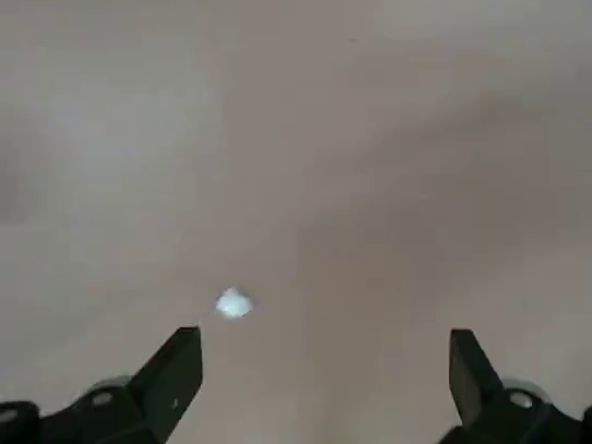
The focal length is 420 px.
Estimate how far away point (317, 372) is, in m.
0.542
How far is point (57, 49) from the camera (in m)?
0.411
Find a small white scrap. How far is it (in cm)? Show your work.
Location: (233, 306)
Edges: (222, 293), (243, 314)
Apparent span = √((243 − 222)² + (314 − 293)²) = 30 px
Real span ≈ 3.5 cm
Depth = focal length × real span / apparent span = 420 × 3.5 / 30 = 49.0 cm
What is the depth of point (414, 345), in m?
0.551
